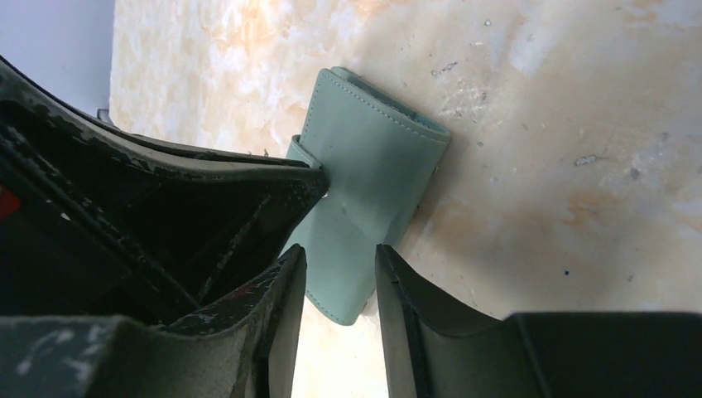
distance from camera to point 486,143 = 5 in
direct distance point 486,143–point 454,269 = 2 in
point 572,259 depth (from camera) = 5 in
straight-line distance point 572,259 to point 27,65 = 26 in
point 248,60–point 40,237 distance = 8 in
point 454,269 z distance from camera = 6 in
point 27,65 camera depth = 19 in
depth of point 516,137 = 5 in
